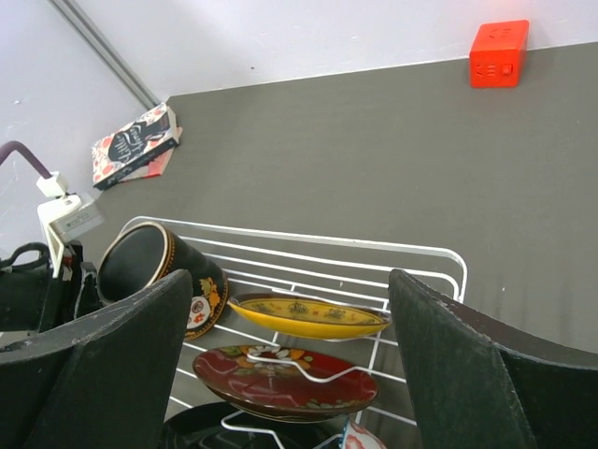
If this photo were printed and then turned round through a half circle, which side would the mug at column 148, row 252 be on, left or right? right
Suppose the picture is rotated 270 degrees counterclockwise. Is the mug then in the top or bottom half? top
